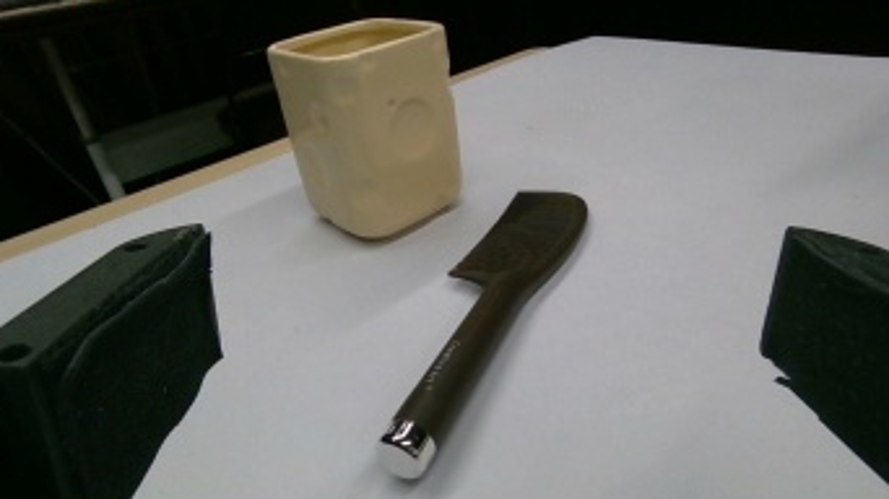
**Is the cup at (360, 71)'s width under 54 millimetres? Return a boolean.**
false

